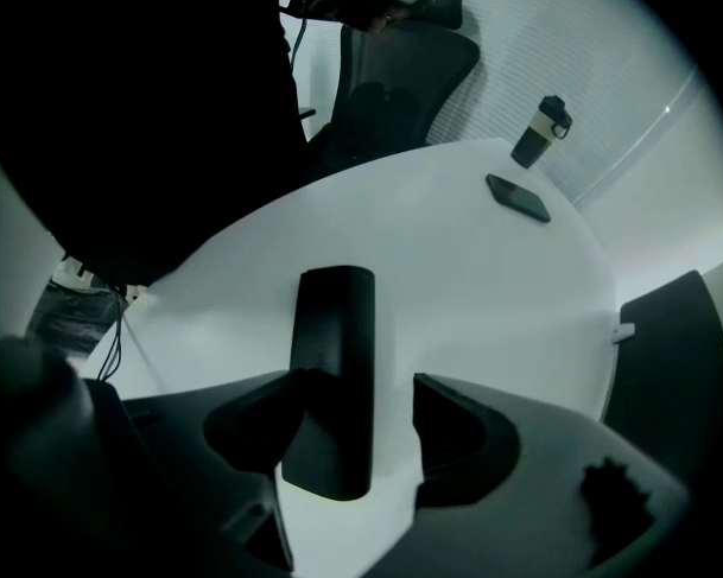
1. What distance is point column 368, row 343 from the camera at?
11.6cm
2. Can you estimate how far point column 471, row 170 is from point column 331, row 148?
62.7cm
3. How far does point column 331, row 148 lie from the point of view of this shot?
63.8cm
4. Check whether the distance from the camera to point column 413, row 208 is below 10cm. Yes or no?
no
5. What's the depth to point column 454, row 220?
20.4cm
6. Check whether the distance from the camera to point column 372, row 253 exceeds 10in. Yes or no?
no
